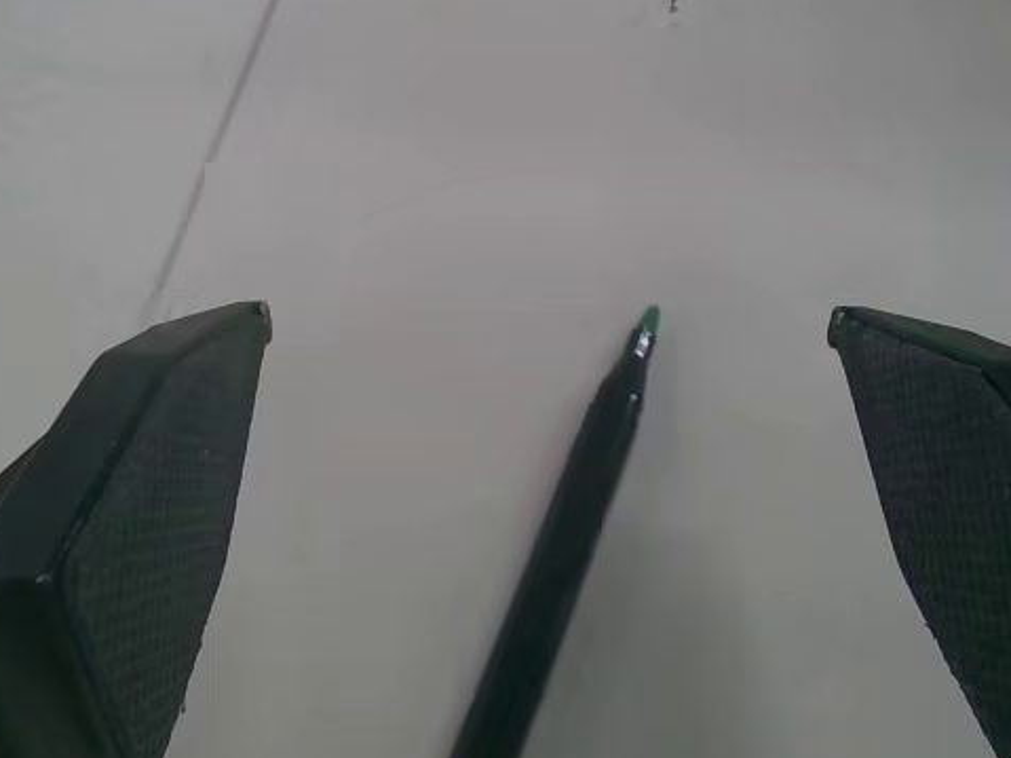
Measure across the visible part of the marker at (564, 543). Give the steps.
Physical size ≈ 1.1 cm
Edges: (538, 533), (593, 554)
Size in pixels = sqrt((593 - 538)^2 + (554 - 533)^2) = 59 px
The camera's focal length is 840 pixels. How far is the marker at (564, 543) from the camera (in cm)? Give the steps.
Distance from the camera = focal length * physical size / size in pixels = 840 * 1.1 / 59 = 15.7 cm
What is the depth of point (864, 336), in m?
0.096
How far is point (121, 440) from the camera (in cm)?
6.5
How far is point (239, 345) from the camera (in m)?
0.094
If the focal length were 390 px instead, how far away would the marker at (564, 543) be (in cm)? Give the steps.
Distance from the camera = focal length * physical size / size in pixels = 390 * 1.1 / 59 = 7.3 cm
